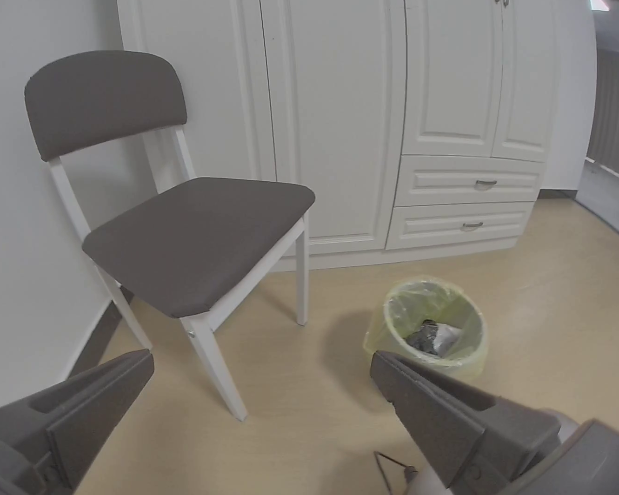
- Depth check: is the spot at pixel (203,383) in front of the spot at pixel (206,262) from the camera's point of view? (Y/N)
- N.
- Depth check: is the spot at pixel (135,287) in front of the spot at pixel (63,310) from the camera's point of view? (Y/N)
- Y.
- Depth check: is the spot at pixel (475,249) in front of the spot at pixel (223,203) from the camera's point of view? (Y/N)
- N.
